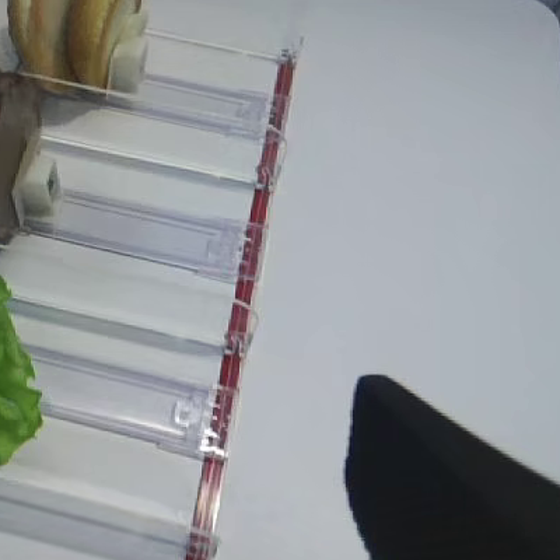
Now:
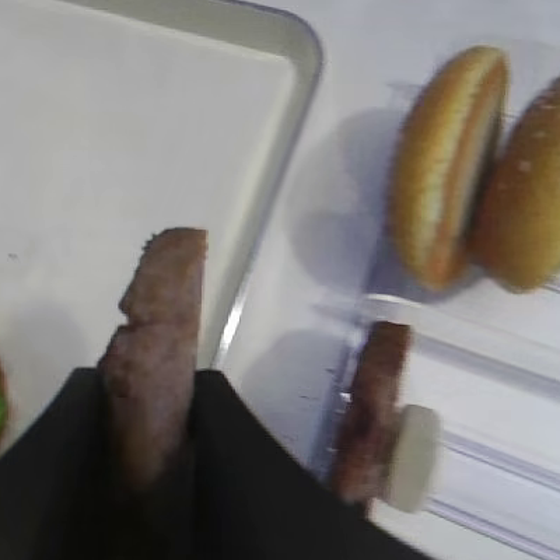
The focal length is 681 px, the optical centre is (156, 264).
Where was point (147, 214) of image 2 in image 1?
out of view
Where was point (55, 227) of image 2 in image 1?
out of view
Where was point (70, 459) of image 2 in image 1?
on the gripper
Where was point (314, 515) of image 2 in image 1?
on the gripper
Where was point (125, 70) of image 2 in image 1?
out of view
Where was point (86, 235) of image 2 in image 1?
out of view
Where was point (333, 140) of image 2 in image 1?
out of view
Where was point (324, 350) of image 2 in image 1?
out of view
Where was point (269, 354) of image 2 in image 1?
out of view
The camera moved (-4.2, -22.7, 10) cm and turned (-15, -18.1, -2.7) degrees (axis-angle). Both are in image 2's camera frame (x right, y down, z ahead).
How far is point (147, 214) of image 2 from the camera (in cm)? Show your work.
Match in image 1: out of view, so can't triangulate
Estimated depth ≈ 35.2 cm
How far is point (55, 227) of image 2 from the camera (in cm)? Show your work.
Match in image 1: out of view, so can't triangulate
Estimated depth ≈ 36.2 cm
